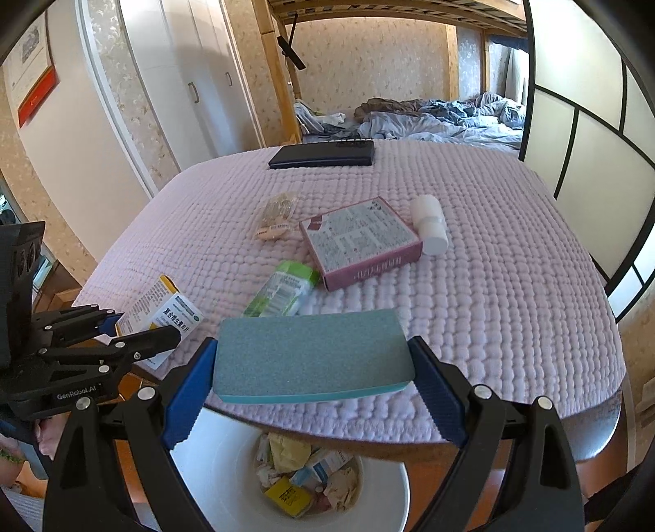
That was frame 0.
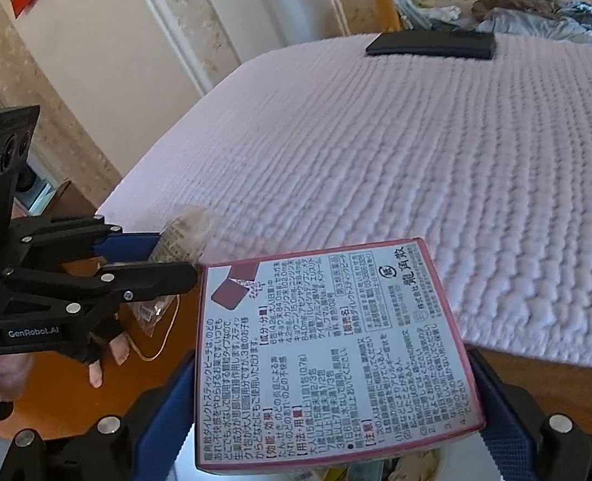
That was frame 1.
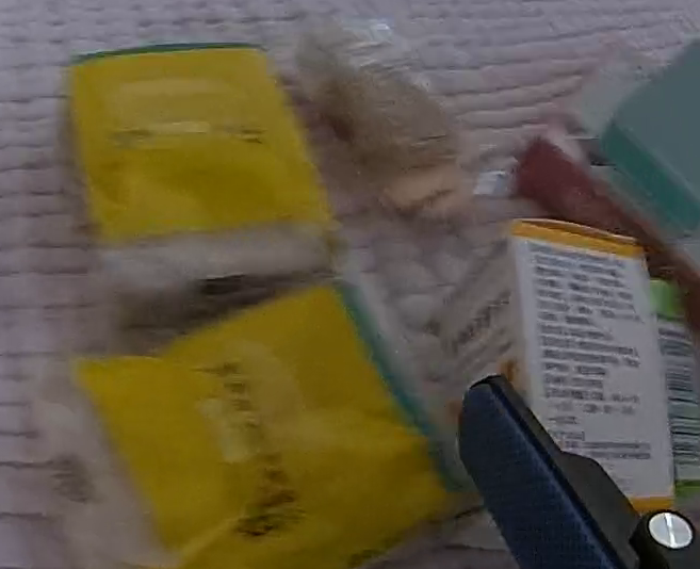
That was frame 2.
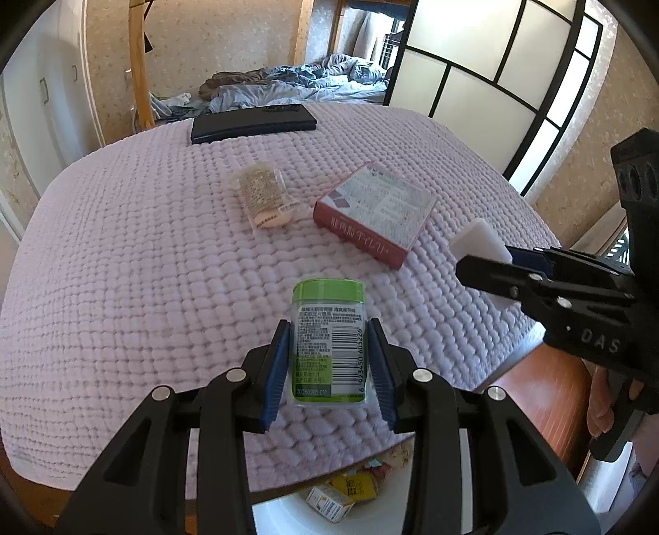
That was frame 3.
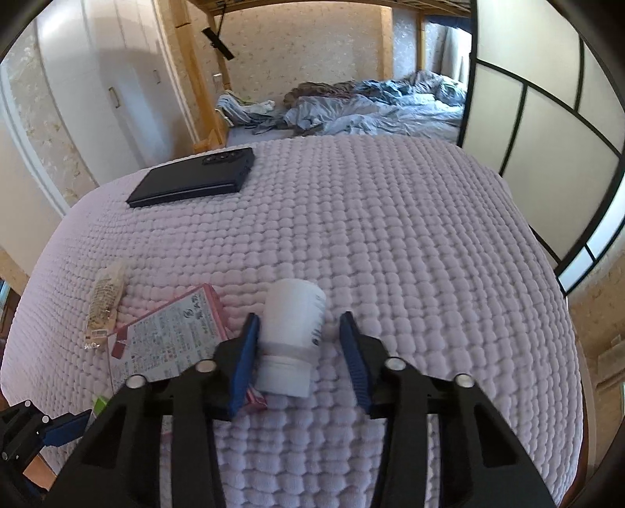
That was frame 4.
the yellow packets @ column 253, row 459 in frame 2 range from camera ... 10.7 cm
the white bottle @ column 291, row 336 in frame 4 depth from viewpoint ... 9.9 cm
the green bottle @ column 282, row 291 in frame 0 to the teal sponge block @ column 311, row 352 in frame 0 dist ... 9.6 cm
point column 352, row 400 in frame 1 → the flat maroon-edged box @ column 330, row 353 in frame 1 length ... 1.6 cm
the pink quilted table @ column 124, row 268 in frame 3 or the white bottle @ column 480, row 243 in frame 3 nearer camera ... The white bottle
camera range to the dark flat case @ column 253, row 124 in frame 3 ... 26.9 cm
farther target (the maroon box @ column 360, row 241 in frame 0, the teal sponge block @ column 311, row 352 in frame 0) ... The maroon box
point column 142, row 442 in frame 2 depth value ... 10.4 cm
